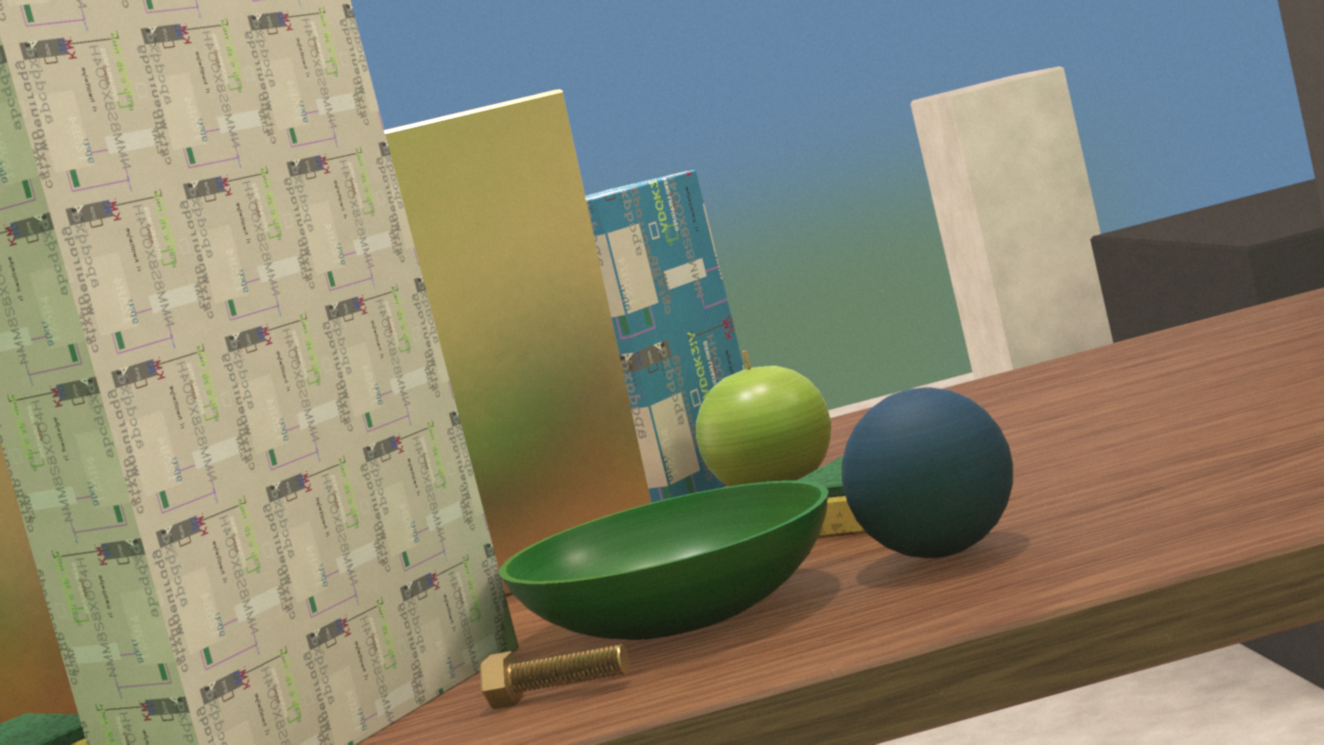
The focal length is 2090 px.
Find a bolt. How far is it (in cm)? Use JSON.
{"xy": [547, 673], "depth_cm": 79.8}
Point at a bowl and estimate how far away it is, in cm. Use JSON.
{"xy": [677, 582], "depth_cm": 81.1}
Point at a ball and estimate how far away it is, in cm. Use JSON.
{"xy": [927, 473], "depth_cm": 83.5}
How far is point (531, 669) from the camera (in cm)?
80.0
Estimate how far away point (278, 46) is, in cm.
82.2
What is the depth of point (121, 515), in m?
0.729
